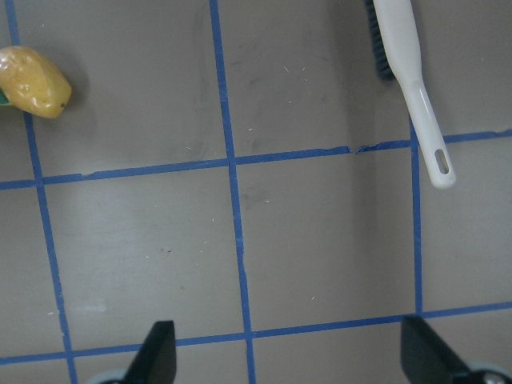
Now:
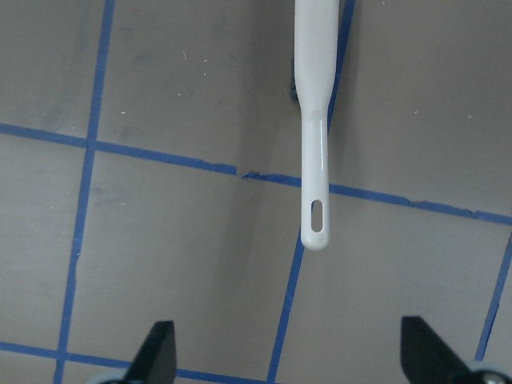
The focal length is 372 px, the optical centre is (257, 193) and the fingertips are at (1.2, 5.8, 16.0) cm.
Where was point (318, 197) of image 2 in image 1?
[438, 147]
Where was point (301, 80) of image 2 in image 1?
[394, 61]
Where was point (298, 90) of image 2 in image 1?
[394, 69]
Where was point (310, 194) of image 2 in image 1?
[430, 146]
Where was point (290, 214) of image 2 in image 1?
[402, 171]
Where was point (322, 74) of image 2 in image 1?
[411, 52]
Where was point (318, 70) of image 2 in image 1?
[407, 49]
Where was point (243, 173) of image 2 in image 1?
[356, 149]
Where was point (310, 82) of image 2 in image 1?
[403, 60]
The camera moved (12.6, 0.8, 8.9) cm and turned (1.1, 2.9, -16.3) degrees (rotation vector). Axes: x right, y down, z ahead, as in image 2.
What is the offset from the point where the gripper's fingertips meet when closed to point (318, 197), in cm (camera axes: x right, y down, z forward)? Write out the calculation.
Match in image 1: (438, 147)
Lens distortion: small
With the camera's turn undone = (438, 147) rotated by (-1.1, -2.9, 16.3) degrees = (420, 204)
Parallax in x = 420 − 318 = 102 px
Pixels from centre = 420 − 257 = 163 px
Depth = (focal length × move right − pixels from centre × move ahead) / parallax = (372 × 12.6 − 163 × 8.9) / 102 = (4687.2 − 1450.7) / 102 = 3236.5 / 102 = 31.7 cm
Right of the camera = (x − centre x) × depth / focal length = (318 − 257) × 31.7 / 372 = 5.2 cm
Down from the camera = (y − centre y) × depth / focal length = (197 − 193) × 31.7 / 372 = 0.3 cm
Offset = (right, down, depth) − fingertips = (5.2, 0.3, 31.7) − (1.2, 5.8, 16.0) = (4.0, -5.5, 15.7) cm
If I closed now, would that point be between the fingertips? no
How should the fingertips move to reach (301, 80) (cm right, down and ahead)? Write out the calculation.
Match in image 1: (394, 61)
Lens distortion: small
With the camera's turn undone = (394, 61) rotated by (-1.1, -2.9, 16.3) degrees = (402, 111)
Parallax in x = 402 − 301 = 101 px
Pixels from centre = 402 − 257 = 145 px
Depth = (focal length × move right − pixels from centre × move ahead) / parallax = (372 × 12.6 − 145 × 8.9) / 101 = (4687.2 − 1290.5) / 101 = 3396.7 / 101 = 33.6 cm
Right of the camera = (x − centre x) × depth / focal length = (301 − 257) × 33.6 / 372 = 4.0 cm
Down from the camera = (y − centre y) × depth / focal length = (80 − 193) × 33.6 / 372 = -10.2 cm
Offset = (right, down, depth) − fingertips = (4.0, -10.2, 33.6) − (1.2, 5.8, 16.0) = (2.8, -16.0, 17.6) cm
If I closed now, would that point be between the fingertips? no
